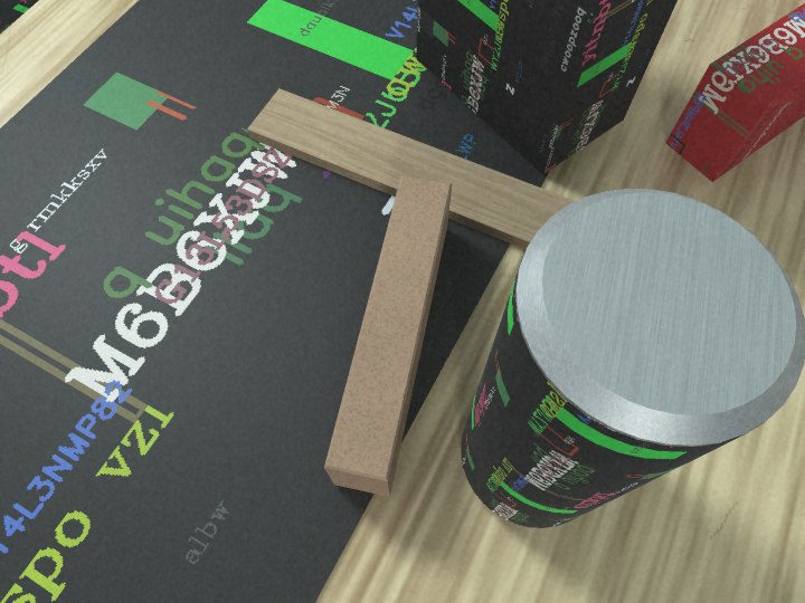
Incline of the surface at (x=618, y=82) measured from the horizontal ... 90 degrees
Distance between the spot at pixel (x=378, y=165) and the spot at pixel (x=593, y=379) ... 7.8 inches
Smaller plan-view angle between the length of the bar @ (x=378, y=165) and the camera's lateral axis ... 26 degrees
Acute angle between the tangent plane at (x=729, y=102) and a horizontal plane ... 90 degrees
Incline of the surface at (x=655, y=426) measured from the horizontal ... 45 degrees
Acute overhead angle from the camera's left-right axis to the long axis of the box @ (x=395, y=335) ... 78 degrees
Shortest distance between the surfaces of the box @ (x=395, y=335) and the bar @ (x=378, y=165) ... 0.2 inches
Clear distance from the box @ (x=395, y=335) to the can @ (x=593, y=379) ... 0.9 inches
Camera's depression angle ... 64 degrees
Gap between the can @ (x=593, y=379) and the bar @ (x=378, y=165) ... 2.2 inches
